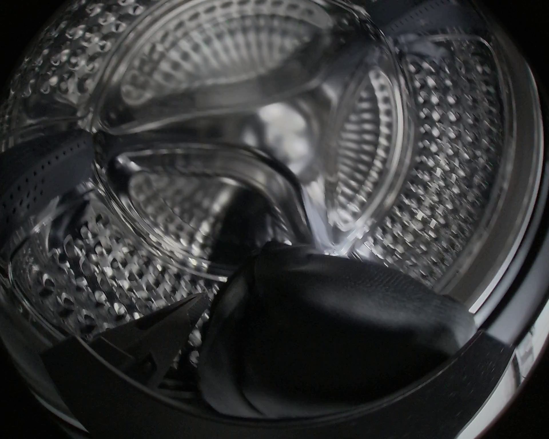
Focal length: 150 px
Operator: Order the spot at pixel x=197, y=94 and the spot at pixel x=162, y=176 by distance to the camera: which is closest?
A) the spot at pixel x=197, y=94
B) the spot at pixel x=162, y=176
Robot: A)
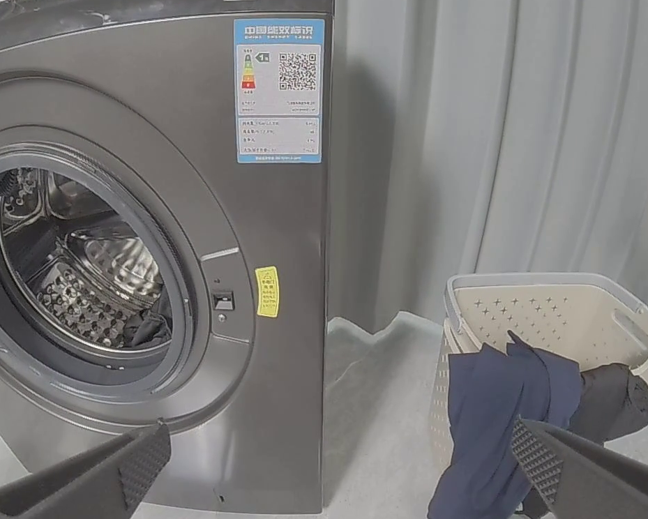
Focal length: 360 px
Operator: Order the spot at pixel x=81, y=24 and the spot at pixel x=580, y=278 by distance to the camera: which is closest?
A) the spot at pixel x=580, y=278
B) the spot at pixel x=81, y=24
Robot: B)
